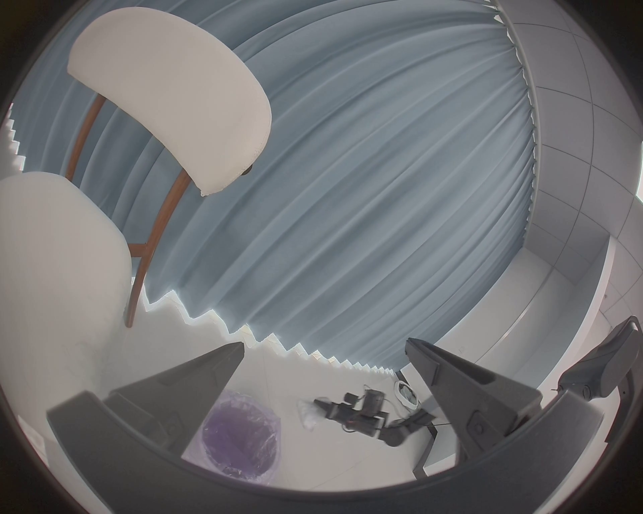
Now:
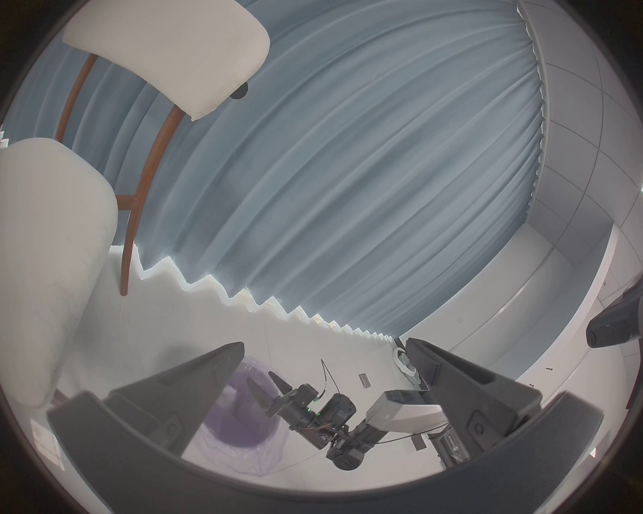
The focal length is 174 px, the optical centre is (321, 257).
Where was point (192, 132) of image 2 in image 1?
hidden
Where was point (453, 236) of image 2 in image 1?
[451, 270]
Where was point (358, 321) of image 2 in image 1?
[358, 356]
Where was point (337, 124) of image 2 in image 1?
[336, 175]
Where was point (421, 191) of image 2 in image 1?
[417, 232]
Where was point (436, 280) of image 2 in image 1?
[436, 313]
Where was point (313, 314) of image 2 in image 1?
[312, 350]
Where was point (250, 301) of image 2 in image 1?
[250, 337]
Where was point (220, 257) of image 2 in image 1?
[223, 294]
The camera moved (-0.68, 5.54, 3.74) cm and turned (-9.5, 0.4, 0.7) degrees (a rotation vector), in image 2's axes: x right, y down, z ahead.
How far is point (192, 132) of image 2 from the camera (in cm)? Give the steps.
In image 1: hidden, so can't triangulate
Depth ~ 36.0 cm
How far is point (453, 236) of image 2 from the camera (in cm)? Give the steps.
In image 1: (451, 270)
Lens distortion: too large to triangulate
Depth ~ 110.8 cm
